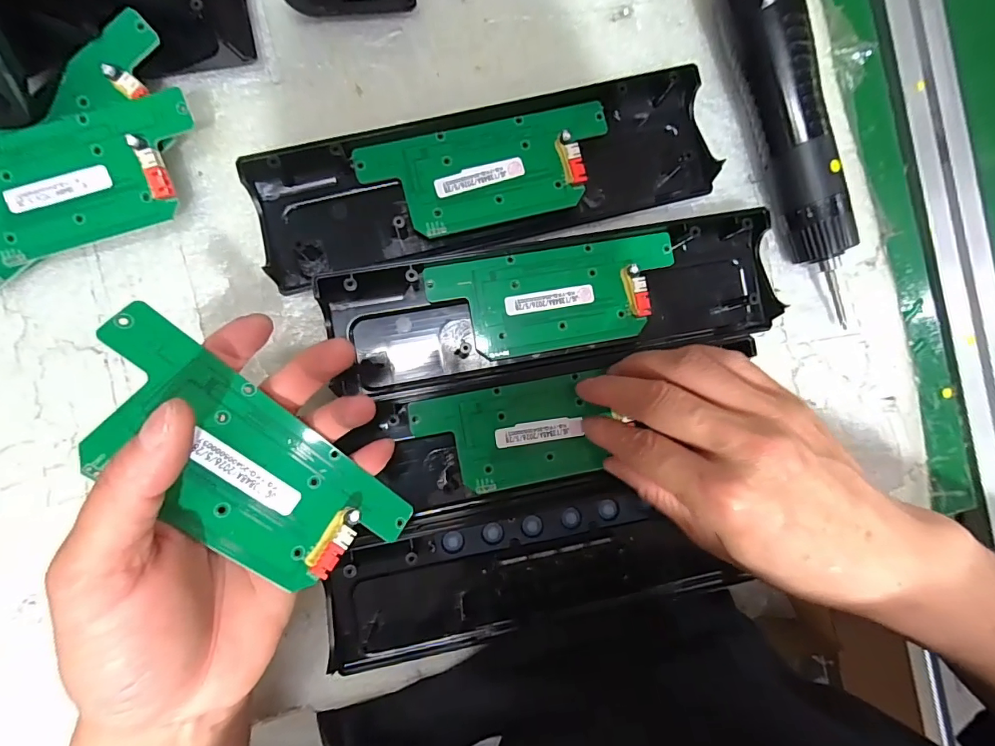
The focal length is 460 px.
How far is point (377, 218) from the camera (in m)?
0.239
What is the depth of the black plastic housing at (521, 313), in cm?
25.1
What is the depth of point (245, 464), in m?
0.171
